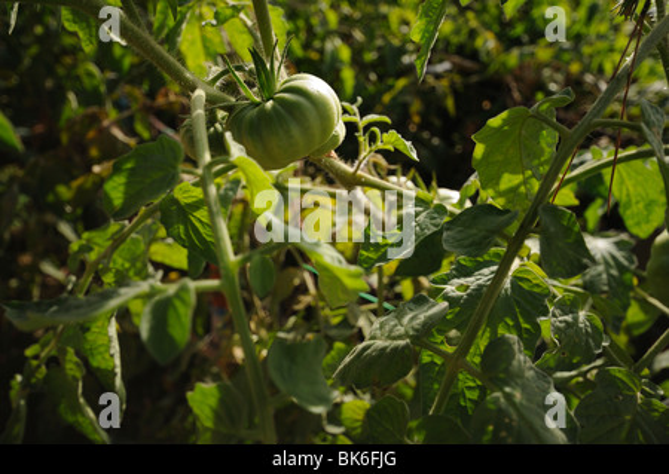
- depth reading for the tomato leaf at x=506, y=306: 60.0 cm
- the green stem at x=229, y=271 vs the unripe tomato on vine at x=286, y=116 farther: the unripe tomato on vine
- more distant of the tomato calyx at x=262, y=75 / the sunlit leaf at x=141, y=176: the tomato calyx
